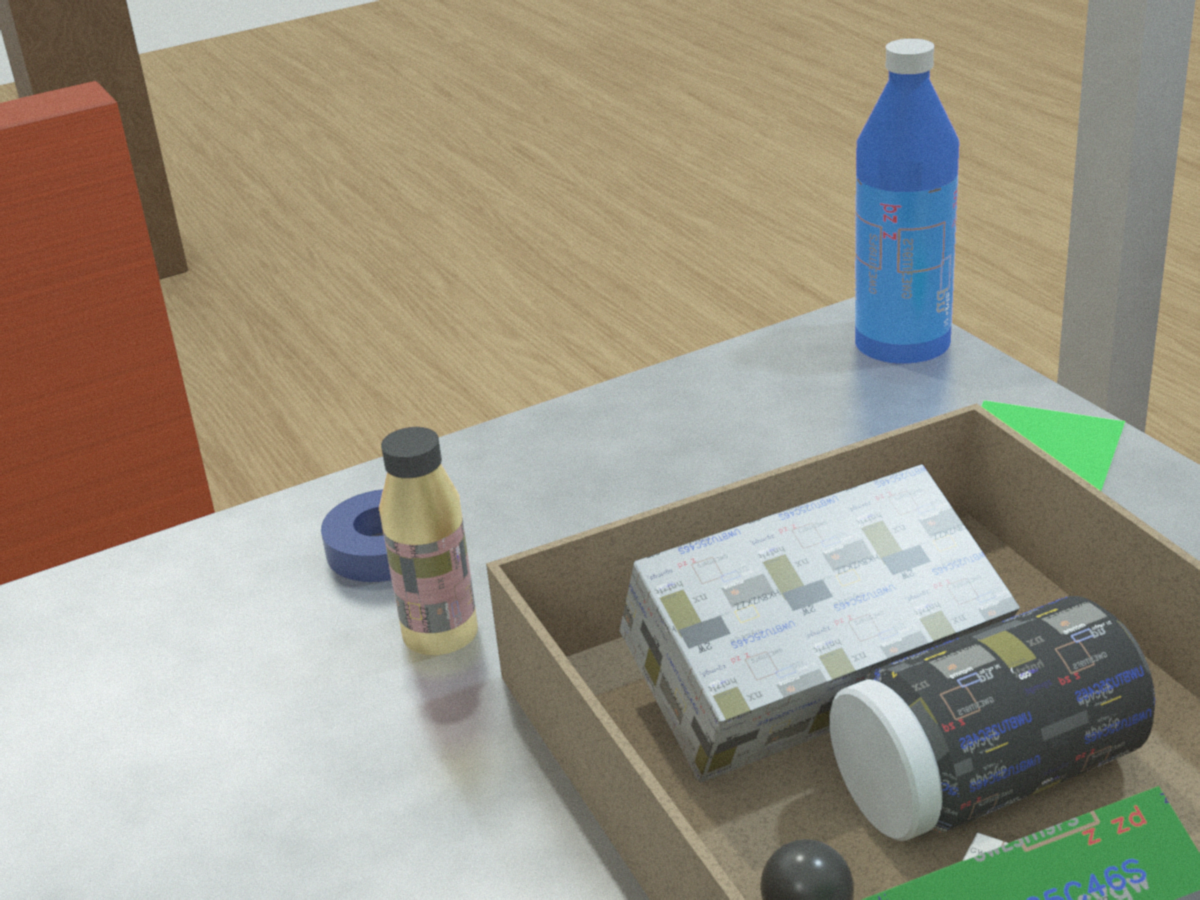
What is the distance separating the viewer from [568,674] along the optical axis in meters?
0.748

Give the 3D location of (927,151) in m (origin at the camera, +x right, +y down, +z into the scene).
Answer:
(0.209, -0.191, 1.044)

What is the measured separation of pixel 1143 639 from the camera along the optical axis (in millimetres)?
836

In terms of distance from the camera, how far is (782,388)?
110.5 cm

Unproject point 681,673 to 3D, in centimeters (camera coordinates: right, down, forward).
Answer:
(3.8, 10.4, 76.2)

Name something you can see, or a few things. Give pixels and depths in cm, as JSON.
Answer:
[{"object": "jar", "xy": [992, 717], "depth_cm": 71.0}, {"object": "box", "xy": [802, 614], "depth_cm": 77.2}]

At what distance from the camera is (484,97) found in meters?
4.378

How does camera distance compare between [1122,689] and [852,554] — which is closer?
[1122,689]

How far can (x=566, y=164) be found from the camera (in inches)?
154.62

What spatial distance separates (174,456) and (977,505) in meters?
1.662

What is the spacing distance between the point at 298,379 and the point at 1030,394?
2.205 meters

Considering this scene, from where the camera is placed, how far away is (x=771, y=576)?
0.783m

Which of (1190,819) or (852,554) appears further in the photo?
(852,554)

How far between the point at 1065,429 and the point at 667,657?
383 mm

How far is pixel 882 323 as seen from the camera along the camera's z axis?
1.111 metres

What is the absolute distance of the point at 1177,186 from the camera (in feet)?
11.656

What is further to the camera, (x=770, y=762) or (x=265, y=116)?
(x=265, y=116)

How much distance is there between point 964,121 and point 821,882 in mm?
3523
